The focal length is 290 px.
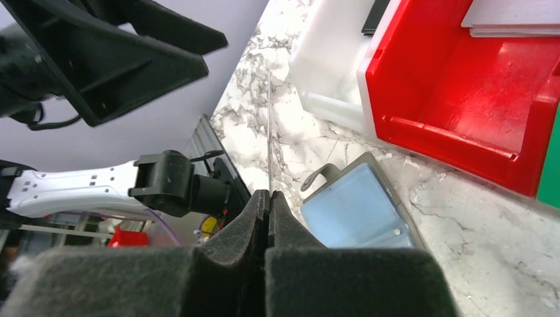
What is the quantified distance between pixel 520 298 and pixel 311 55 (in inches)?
10.85

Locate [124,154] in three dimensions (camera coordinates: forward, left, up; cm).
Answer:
(68.4, 37.7, 1.3)

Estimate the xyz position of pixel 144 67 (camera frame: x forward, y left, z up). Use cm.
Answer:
(18.5, 8.9, 6.0)

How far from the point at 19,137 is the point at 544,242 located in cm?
80.7

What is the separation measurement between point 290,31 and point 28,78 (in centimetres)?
39.0

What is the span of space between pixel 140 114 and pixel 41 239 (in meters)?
2.247

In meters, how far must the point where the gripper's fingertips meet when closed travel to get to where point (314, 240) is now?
0.070

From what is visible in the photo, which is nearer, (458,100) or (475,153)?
(475,153)

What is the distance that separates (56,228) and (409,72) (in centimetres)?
270.6

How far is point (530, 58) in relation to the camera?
20.7 cm

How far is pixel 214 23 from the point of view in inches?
24.43

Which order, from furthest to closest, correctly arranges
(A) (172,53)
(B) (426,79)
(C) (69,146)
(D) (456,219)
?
(C) (69,146) > (B) (426,79) > (D) (456,219) > (A) (172,53)

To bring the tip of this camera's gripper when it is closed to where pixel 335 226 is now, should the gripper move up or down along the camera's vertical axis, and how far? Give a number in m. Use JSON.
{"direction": "down", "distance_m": 0.047}

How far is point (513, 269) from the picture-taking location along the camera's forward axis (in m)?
0.186

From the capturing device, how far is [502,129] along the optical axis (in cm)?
20.8

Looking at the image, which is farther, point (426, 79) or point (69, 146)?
point (69, 146)

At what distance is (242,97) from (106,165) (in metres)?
0.380

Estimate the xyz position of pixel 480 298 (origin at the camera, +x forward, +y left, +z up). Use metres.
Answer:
(0.195, -0.137, -0.095)

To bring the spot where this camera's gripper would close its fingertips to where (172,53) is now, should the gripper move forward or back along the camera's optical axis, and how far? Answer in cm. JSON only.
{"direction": "forward", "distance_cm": 3.3}

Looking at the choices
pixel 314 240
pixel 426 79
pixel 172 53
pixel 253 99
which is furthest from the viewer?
pixel 253 99

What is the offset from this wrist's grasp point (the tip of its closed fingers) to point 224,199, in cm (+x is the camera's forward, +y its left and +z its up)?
(32.4, 8.8, -4.6)

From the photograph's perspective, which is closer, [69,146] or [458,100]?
[458,100]

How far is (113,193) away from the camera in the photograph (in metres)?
0.406

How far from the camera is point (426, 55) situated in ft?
0.774

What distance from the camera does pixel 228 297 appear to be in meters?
0.052

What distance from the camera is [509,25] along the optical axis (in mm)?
213

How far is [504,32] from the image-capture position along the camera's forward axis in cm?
22.0
